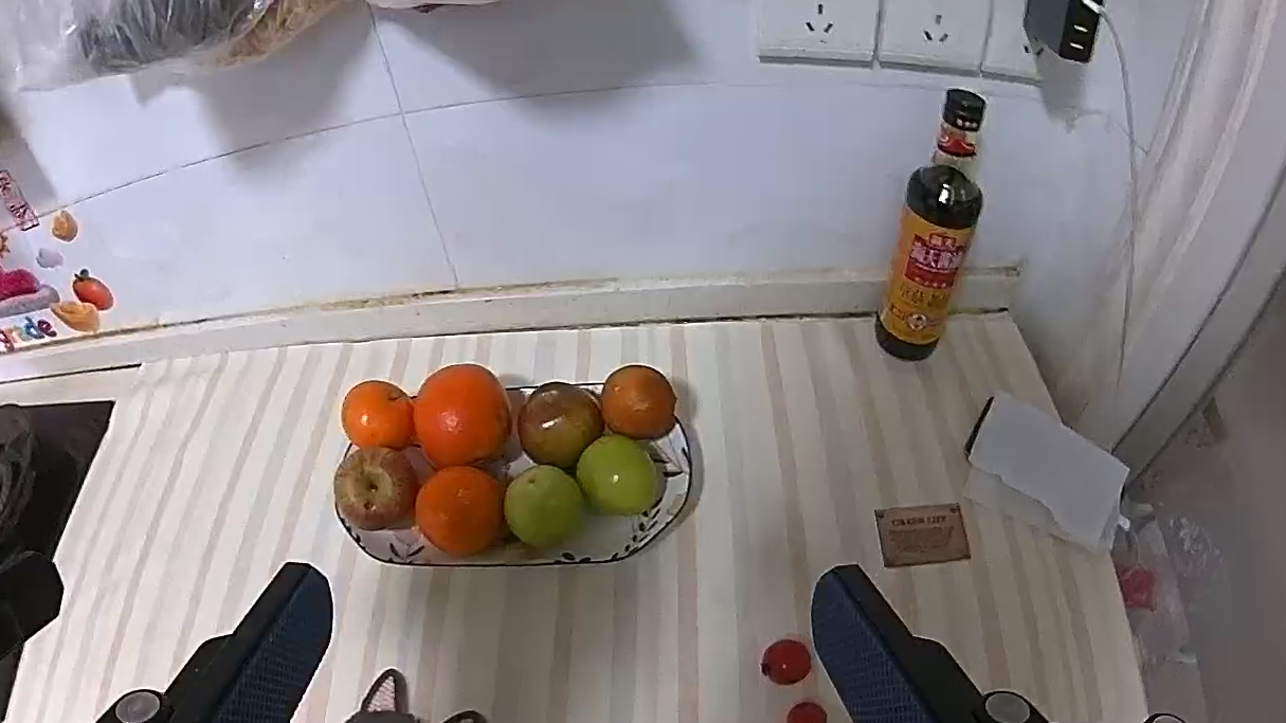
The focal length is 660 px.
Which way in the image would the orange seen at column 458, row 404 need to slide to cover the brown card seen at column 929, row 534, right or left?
right

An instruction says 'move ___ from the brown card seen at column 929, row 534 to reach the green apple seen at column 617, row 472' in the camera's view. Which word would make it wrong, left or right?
right

